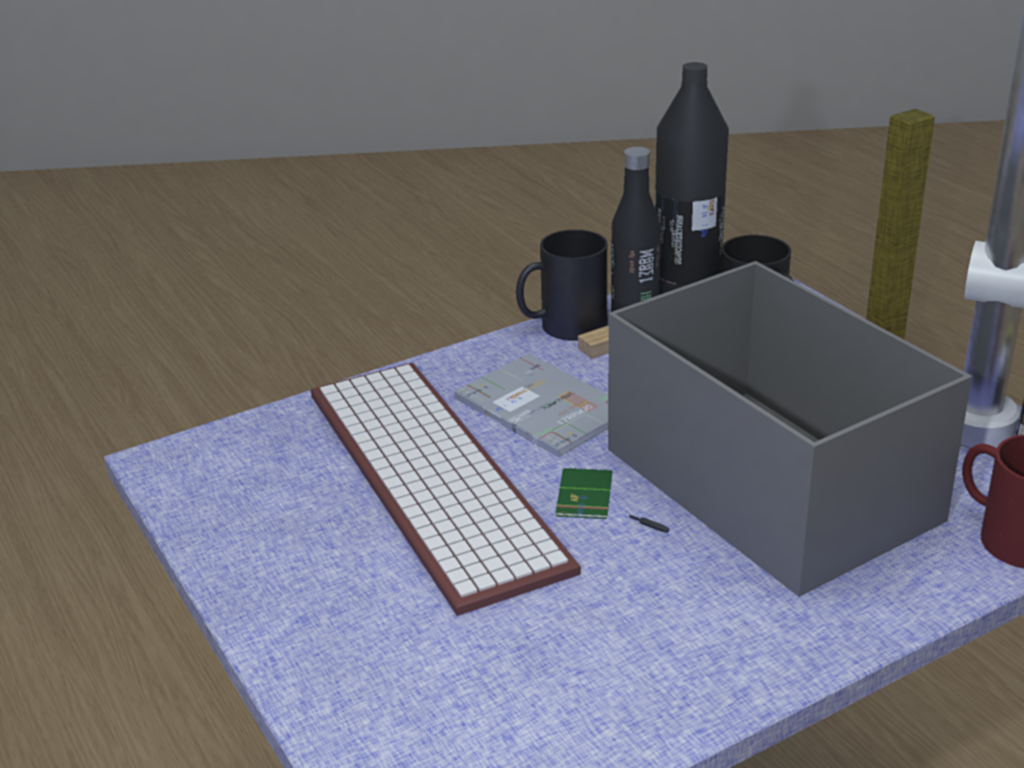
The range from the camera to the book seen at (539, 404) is 1.54 meters.
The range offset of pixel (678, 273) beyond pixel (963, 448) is 0.25 meters.
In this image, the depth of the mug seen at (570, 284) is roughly 1.64 meters.
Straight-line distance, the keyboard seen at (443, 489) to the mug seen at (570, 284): 0.37 meters.
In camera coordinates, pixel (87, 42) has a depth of 4.33 meters.
